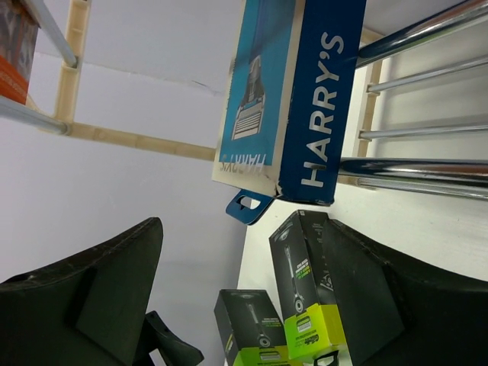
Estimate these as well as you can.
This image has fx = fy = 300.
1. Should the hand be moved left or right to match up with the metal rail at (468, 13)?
right
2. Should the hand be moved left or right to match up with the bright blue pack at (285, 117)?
right
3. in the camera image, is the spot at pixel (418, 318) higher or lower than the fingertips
lower
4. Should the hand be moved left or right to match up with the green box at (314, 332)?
right
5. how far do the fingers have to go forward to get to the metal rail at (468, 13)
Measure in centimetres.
approximately 3.0 cm
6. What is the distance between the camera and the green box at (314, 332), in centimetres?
approximately 36.6 cm
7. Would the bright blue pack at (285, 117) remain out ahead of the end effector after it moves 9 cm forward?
no
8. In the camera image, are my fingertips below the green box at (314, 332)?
no
